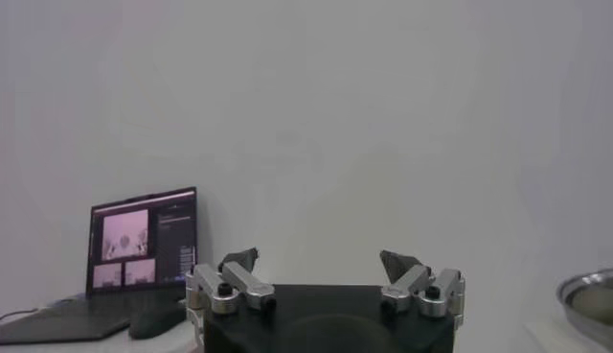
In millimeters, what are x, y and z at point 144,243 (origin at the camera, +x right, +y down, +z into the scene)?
(-431, 171, 823)

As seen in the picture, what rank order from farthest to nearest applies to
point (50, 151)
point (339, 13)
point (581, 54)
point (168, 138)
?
point (50, 151)
point (168, 138)
point (339, 13)
point (581, 54)

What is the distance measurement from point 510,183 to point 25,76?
148.5 cm

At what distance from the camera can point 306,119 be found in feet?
2.504

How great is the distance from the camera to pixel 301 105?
0.770m

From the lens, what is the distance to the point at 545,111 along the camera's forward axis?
0.612 m

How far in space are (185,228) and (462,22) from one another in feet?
2.627

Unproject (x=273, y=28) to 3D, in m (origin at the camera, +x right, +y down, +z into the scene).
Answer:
(-0.090, -0.385, 0.811)

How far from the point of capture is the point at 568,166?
589mm

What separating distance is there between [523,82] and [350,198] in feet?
1.392

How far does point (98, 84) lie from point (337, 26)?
29.79 inches

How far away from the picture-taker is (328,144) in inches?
29.24

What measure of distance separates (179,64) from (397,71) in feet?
1.964

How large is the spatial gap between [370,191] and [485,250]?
10.14 inches

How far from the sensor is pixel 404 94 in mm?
699

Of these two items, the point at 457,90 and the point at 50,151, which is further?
the point at 50,151

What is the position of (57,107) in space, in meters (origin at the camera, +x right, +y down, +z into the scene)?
(-0.812, -0.226, 1.012)

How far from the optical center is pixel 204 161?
2.749 feet

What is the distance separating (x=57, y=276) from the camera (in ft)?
3.143

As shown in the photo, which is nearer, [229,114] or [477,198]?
[477,198]

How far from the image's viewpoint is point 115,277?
0.836 meters

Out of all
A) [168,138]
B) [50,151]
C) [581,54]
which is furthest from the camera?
[50,151]

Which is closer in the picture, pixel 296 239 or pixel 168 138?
pixel 296 239
